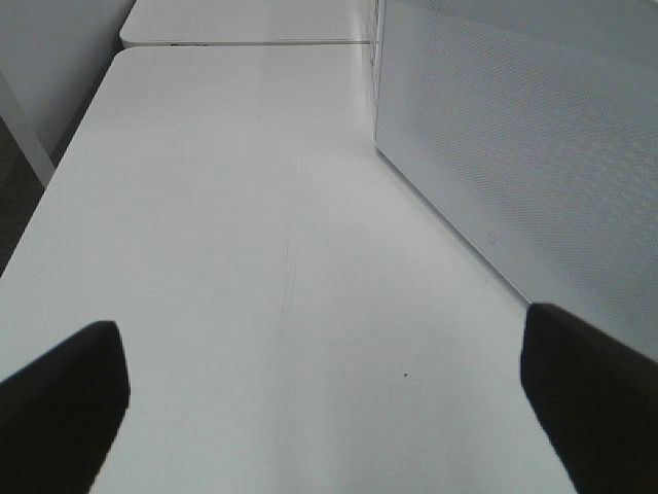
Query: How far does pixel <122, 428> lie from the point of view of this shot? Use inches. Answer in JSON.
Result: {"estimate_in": 14.2}
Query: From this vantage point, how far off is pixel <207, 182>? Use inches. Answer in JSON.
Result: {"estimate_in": 20.7}
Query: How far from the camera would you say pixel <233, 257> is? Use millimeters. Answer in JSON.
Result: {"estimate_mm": 460}
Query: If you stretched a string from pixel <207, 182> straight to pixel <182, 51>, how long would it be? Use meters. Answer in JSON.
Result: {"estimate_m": 0.271}
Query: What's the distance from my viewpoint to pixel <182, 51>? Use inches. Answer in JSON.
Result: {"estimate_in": 27.6}
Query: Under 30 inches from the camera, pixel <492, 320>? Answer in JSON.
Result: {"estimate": true}
